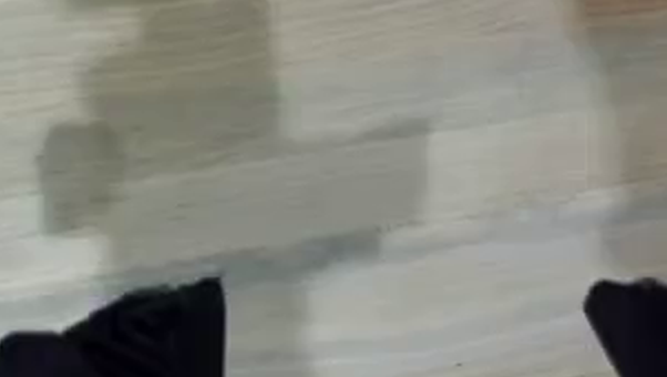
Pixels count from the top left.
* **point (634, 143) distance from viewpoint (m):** 0.468
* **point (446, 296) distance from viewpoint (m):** 0.456
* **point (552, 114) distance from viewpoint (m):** 0.451
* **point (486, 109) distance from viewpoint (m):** 0.440
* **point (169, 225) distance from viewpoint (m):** 0.405
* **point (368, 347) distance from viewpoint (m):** 0.449
